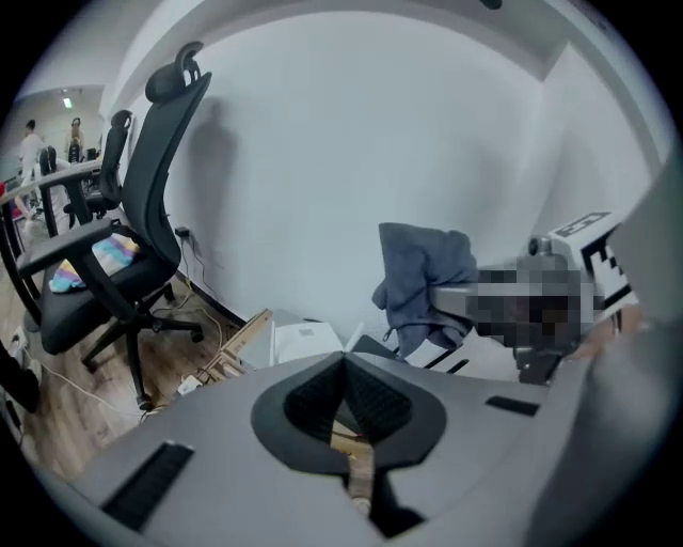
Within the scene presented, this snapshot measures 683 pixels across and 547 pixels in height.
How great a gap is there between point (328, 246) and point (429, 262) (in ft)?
1.121

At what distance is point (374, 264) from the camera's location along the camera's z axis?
433 mm

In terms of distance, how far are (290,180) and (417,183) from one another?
1.073 ft

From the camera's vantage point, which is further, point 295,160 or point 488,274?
point 295,160

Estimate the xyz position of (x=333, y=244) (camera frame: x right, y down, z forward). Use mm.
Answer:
(-22, -81, 441)

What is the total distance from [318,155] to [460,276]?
1.346 ft

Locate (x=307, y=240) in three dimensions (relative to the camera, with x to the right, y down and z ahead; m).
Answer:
(-0.098, -0.094, 0.458)

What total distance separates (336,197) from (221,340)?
32.76 inches

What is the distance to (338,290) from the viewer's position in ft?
1.629

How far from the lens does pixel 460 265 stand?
0.128 m

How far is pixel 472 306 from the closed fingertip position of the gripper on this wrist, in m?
0.103

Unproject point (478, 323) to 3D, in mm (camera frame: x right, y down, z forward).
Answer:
(115, 42, 108)

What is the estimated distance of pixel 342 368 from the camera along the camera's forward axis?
0.100 meters

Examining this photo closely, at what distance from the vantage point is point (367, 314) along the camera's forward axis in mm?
505

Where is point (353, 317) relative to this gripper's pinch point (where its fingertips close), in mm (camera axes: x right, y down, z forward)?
(33, 96, 415)

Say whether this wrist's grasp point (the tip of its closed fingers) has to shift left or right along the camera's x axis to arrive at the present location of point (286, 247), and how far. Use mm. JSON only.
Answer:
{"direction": "left", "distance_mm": 180}

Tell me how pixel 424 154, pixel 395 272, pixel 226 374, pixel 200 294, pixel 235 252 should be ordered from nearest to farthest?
pixel 395 272, pixel 424 154, pixel 226 374, pixel 235 252, pixel 200 294

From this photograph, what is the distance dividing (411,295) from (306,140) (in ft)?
1.449

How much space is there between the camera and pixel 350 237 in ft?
1.380

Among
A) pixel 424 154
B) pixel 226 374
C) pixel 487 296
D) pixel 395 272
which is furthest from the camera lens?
pixel 226 374

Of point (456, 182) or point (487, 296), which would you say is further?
point (456, 182)

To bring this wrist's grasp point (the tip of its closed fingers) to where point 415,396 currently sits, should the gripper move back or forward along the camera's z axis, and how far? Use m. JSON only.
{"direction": "back", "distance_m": 0.058}

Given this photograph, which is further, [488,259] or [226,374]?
[226,374]

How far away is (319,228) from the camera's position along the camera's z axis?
0.433 meters

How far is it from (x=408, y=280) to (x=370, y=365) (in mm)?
86

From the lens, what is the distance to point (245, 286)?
61.4 centimetres

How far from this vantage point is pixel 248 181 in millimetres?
428
